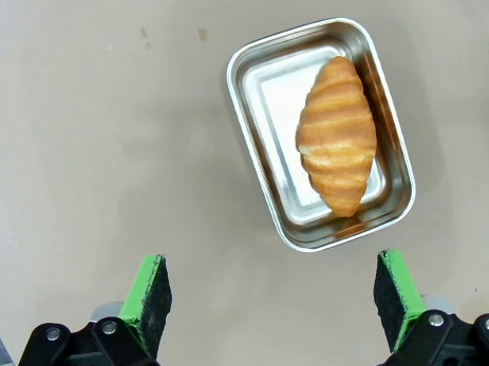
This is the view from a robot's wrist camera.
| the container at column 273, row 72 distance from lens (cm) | 35.6 |
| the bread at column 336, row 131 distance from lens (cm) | 32.2 |
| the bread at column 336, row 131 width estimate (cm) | 6.8 |
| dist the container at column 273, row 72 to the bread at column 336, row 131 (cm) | 8.5 |
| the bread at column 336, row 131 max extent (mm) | 123 |
